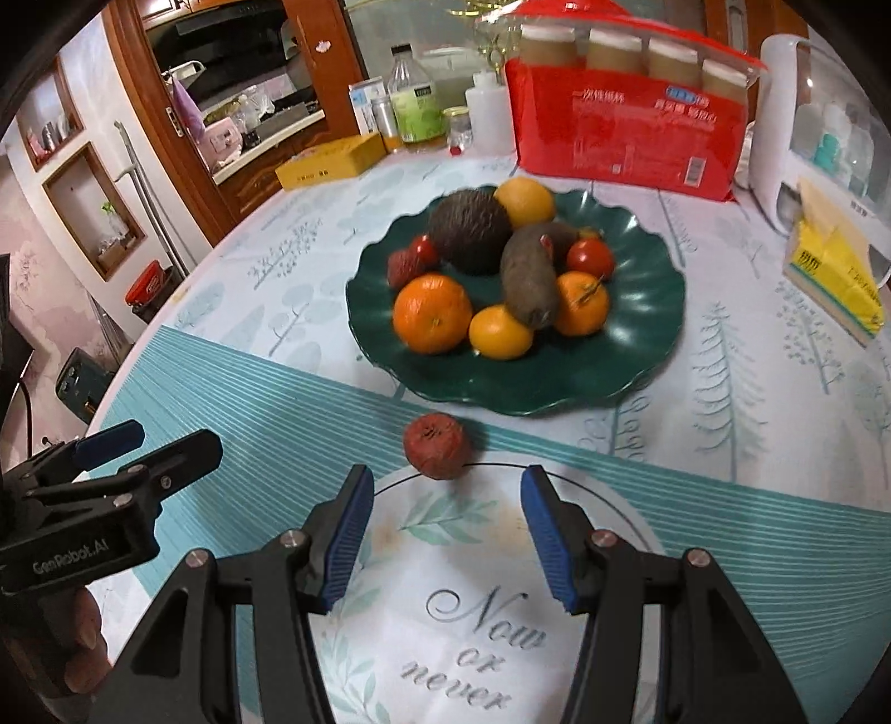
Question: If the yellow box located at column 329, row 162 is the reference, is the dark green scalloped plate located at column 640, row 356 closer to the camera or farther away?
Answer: closer

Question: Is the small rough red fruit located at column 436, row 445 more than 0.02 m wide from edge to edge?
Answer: yes

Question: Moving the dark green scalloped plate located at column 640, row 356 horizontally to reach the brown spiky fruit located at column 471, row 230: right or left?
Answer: left

